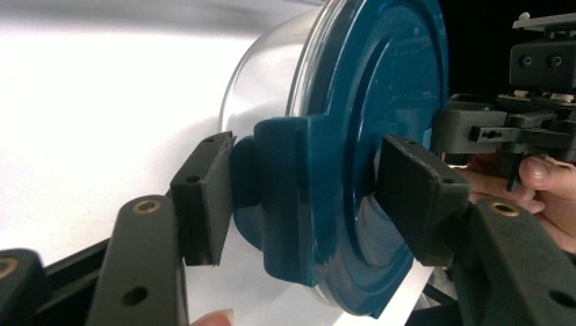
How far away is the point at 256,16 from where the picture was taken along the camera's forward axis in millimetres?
239

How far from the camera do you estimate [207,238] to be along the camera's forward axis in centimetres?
7.9

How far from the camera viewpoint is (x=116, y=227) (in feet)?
0.21

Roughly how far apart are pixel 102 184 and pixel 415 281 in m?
0.25

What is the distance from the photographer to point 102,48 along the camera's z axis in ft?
0.48

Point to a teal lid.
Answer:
[379, 136]

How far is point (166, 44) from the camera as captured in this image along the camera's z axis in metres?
0.17

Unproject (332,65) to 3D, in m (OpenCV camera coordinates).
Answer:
(0.013, -0.030, 0.090)

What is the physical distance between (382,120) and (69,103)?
0.14 m

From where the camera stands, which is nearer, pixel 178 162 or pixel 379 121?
pixel 379 121

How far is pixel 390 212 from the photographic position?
103mm

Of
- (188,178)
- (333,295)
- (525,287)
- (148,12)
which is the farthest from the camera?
(148,12)

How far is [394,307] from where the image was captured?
8.91 inches

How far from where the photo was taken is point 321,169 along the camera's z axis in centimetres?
9.0

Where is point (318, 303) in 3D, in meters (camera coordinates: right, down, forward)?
(0.019, 0.086, 0.180)

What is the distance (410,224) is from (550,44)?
0.684 ft

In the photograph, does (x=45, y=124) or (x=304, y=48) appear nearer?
(x=304, y=48)
